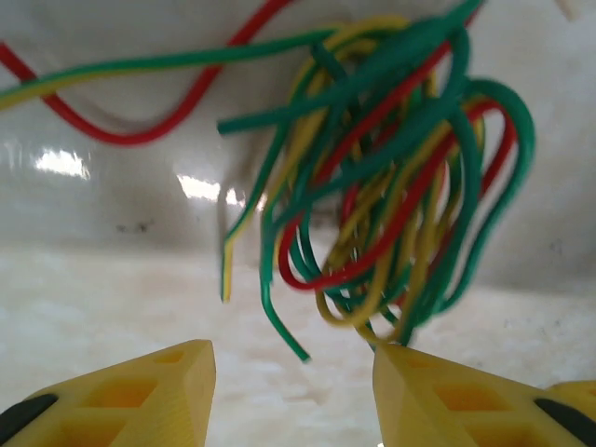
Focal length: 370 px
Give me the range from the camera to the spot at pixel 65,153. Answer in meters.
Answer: Roughly 0.084m.
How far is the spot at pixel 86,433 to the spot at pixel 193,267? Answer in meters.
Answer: About 0.059m apart.
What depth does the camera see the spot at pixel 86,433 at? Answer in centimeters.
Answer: Roughly 6.0cm.
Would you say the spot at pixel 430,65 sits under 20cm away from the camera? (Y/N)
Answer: Y
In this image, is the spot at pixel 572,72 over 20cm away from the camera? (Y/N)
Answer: N
